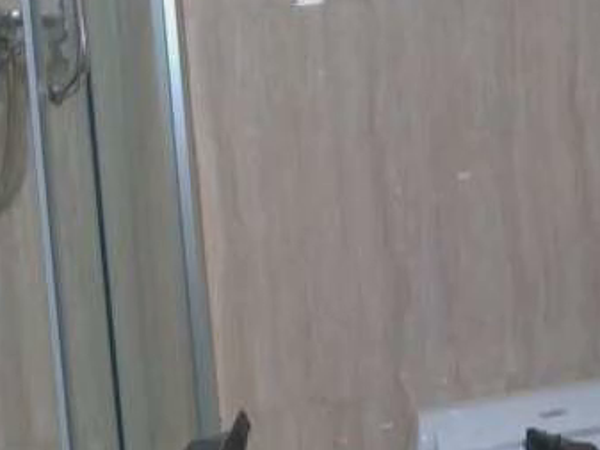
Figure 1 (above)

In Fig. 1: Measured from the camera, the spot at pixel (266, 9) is 1157 mm away.
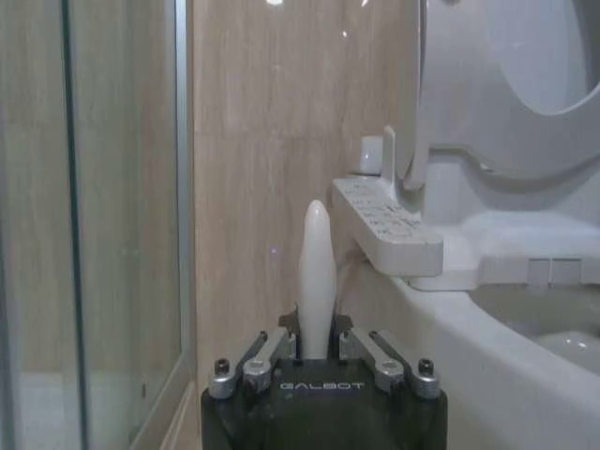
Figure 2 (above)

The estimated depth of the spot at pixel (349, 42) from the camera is 737 mm.
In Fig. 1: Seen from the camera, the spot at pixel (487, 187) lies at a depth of 1096 mm.
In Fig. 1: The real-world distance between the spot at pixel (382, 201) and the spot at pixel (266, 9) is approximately 361 mm.
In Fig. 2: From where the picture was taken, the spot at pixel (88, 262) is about 401 mm away.
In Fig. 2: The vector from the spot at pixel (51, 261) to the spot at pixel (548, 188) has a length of 673 mm.
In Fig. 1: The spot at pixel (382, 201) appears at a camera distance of 1116 mm.
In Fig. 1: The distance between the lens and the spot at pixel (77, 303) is 1135 mm.
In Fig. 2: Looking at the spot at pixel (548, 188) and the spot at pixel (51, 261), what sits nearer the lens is the spot at pixel (51, 261).
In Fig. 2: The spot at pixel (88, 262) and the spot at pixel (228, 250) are 359 mm apart.
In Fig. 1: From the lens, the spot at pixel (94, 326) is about 995 mm away.
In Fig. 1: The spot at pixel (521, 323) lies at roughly 1089 mm from the camera.
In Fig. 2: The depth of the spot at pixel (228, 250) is 745 mm.
